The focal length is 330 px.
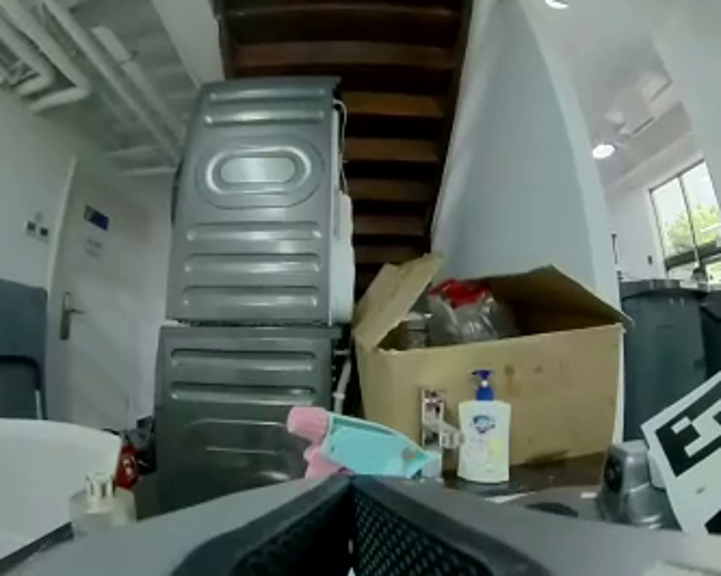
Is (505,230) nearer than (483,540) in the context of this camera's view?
No

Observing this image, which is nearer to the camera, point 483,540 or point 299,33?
point 483,540

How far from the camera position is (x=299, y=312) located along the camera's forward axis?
856 millimetres

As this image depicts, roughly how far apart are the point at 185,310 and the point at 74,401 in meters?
1.909

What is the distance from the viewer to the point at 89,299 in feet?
6.596

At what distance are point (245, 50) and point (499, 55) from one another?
1.271 metres

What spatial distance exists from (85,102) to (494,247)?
2.960 meters

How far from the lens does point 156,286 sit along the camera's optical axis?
2755 mm

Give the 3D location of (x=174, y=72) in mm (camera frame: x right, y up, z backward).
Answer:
(-1208, 1463, -1800)

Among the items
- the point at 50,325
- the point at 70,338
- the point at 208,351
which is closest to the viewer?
the point at 208,351

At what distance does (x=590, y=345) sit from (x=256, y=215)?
878mm

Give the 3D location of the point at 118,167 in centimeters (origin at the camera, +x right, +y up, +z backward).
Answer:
(-203.1, 106.4, -231.6)

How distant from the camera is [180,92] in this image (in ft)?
6.502

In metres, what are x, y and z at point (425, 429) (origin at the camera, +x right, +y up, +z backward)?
(0.113, -0.241, -0.523)

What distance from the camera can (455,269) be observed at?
2121mm

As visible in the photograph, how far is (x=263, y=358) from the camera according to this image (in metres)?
0.824

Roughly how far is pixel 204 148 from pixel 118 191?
216.4 cm

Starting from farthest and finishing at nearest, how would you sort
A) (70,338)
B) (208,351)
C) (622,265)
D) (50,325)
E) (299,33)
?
(622,265) → (70,338) → (50,325) → (299,33) → (208,351)

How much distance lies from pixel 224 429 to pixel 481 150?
1.788 m

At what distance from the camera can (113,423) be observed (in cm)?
212.5

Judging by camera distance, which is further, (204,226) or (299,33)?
(299,33)

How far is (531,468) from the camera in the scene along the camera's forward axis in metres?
0.542

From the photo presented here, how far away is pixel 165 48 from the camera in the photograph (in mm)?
1607
